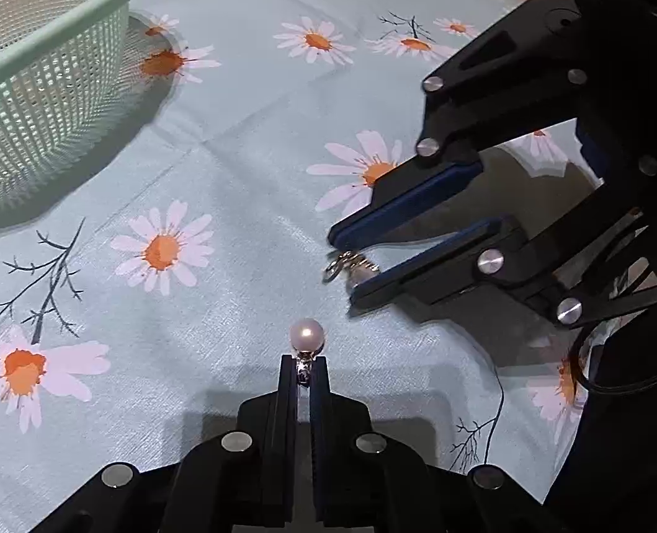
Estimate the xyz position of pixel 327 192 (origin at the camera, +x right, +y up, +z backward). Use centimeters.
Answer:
(0.0, 3.2, -16.1)

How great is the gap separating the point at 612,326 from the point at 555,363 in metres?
0.059

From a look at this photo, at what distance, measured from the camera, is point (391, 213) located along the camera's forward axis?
0.125 m

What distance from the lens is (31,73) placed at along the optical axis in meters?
0.094

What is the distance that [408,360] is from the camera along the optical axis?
13.3 cm

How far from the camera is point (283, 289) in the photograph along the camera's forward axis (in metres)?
0.137

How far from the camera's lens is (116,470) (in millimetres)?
60

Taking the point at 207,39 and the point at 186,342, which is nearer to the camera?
the point at 186,342

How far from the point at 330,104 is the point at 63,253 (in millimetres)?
149

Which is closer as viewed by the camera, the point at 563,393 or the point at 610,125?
the point at 610,125

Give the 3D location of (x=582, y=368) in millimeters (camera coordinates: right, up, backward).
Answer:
(128, -50, -155)

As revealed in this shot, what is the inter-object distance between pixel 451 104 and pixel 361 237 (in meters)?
0.058

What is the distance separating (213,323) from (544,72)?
0.143 m

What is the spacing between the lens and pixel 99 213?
0.139 meters

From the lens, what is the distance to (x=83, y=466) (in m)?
0.094

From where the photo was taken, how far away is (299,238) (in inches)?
5.83

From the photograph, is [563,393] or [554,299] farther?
[563,393]

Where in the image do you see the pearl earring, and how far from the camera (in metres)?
[308,336], 0.128 metres
